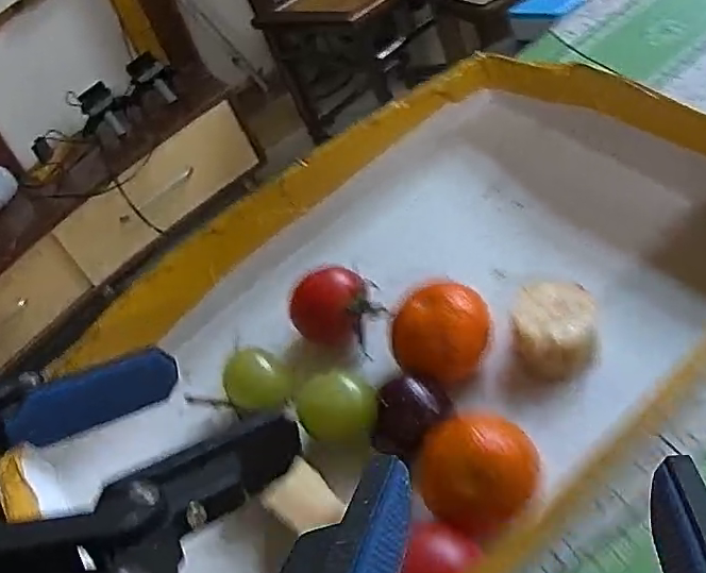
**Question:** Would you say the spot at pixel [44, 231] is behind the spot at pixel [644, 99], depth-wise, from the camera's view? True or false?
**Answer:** True.

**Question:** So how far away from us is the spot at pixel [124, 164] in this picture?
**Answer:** 162 cm.

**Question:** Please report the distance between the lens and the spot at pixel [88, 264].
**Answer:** 168 cm.

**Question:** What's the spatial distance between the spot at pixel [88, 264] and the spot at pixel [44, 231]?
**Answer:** 16 cm.

